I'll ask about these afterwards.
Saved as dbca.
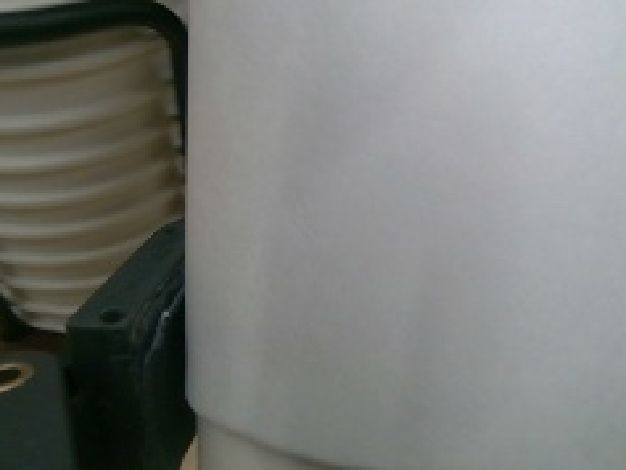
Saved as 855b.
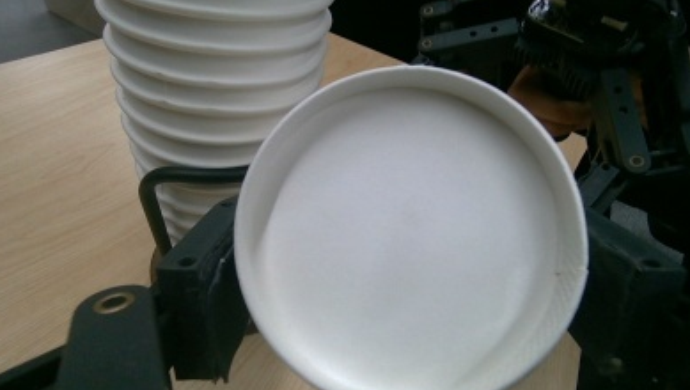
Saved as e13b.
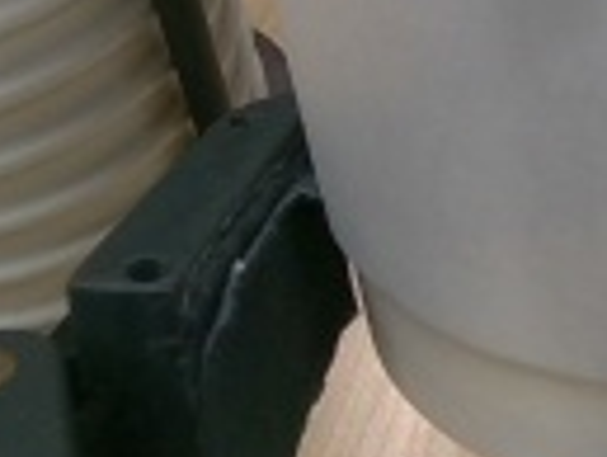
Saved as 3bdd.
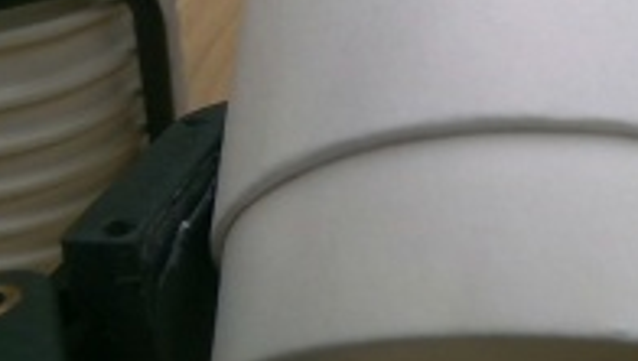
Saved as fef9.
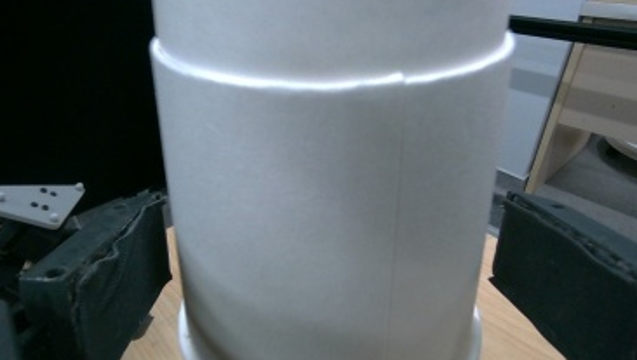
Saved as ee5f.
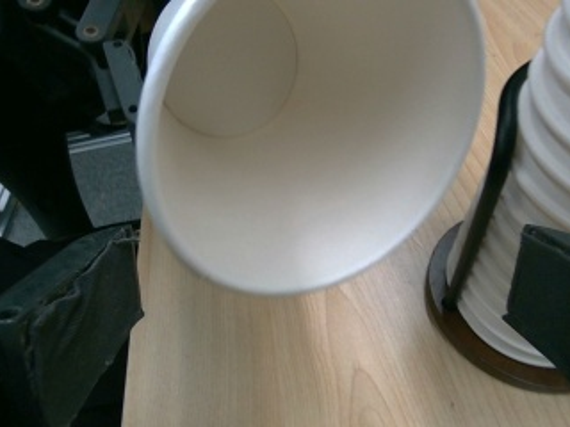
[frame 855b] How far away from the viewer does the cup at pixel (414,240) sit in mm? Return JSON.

{"estimate_mm": 75}

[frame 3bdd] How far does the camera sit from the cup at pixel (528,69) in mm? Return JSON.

{"estimate_mm": 54}

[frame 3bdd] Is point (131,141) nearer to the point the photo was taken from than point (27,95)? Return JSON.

{"estimate": false}

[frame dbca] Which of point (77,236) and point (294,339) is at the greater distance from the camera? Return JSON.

{"estimate": "point (77,236)"}

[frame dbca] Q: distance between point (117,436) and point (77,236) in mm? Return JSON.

{"estimate_mm": 104}

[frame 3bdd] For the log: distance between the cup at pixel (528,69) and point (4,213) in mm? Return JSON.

{"estimate_mm": 143}

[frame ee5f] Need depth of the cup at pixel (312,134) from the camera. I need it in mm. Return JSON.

{"estimate_mm": 144}

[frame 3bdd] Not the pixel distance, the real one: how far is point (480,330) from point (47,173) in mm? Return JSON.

{"estimate_mm": 133}

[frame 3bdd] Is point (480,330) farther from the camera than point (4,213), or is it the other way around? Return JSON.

{"estimate": "point (4,213)"}

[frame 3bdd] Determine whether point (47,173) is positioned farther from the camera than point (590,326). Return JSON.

{"estimate": true}

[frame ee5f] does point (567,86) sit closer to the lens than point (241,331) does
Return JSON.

{"estimate": true}

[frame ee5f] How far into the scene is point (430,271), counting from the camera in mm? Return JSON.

{"estimate_mm": 230}

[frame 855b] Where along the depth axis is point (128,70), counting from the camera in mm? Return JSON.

{"estimate_mm": 146}

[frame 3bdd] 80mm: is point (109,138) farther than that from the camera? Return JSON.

{"estimate": true}

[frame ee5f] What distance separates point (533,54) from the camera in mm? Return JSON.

{"estimate_mm": 364}

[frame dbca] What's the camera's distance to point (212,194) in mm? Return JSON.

{"estimate_mm": 66}

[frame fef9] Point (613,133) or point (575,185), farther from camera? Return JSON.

{"estimate": "point (575,185)"}

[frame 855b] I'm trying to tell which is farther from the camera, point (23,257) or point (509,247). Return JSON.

{"estimate": "point (23,257)"}

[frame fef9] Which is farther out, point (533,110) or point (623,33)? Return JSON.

{"estimate": "point (533,110)"}

